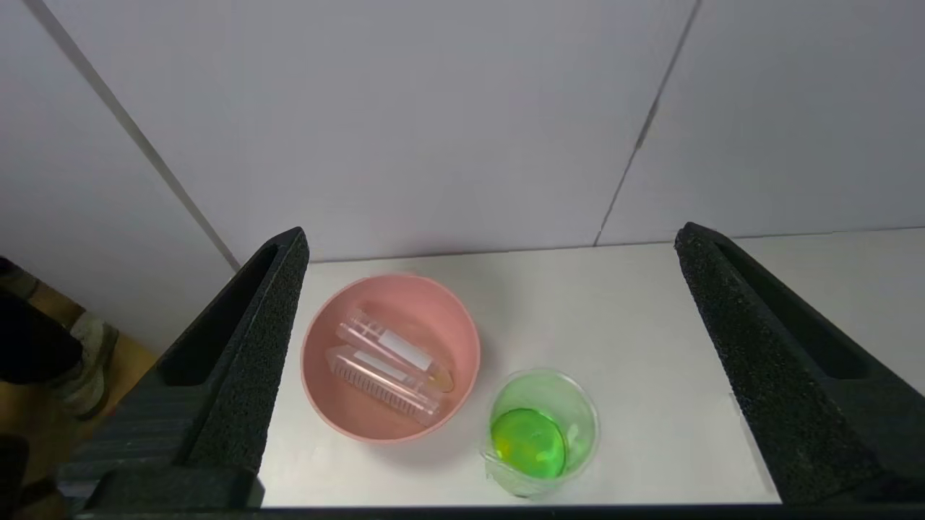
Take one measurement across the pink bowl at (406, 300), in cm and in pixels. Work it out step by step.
True size ≈ 14.7 cm
Edge pixels: (390, 274), (390, 443)
Size in the image = 443 - 274 = 169 px
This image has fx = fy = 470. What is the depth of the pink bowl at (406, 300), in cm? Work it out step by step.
Distance = focal length * true size / size in the image = 470 * 14.7 / 169 = 40.9 cm
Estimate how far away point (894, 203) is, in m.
0.495
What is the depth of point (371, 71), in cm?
31.3
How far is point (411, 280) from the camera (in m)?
0.433
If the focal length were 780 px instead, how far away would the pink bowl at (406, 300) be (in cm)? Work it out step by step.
Distance = focal length * true size / size in the image = 780 * 14.7 / 169 = 67.8 cm
